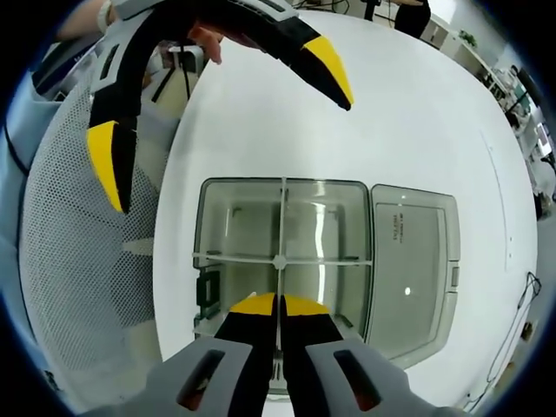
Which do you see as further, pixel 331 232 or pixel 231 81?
pixel 231 81

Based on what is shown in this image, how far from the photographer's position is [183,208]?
167 mm

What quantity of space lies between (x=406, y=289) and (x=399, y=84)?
297 mm

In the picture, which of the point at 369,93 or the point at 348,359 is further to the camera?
the point at 369,93

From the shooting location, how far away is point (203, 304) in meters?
0.11

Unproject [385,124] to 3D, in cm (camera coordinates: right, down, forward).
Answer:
(12.9, -10.6, 17.7)

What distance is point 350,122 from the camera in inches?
7.03

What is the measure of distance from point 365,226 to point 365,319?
65 mm

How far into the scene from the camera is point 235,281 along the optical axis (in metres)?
0.15

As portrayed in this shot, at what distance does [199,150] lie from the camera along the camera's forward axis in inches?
7.13

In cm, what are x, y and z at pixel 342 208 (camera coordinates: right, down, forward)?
(5.7, -0.4, 15.7)

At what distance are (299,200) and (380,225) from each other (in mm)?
73

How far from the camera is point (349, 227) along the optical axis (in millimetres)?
141

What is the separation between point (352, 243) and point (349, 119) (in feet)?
0.46

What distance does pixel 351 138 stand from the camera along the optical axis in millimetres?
174

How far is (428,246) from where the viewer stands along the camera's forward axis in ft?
0.40

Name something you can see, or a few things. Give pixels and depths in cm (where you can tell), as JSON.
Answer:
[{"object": "mesh chair", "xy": [86, 287]}, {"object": "thin clear divider", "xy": [282, 218]}, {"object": "box", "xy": [201, 225], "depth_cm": 11.7}]

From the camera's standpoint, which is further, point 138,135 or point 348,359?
point 138,135
